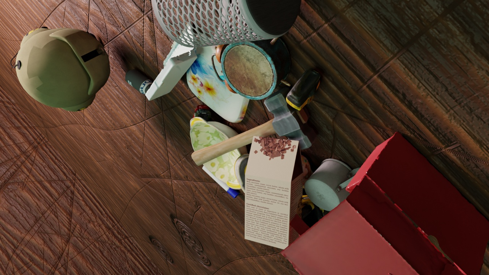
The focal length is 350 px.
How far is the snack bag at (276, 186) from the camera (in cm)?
69.2
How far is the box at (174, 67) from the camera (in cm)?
80.4
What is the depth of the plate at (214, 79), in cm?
80.0
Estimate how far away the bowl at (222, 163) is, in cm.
89.8
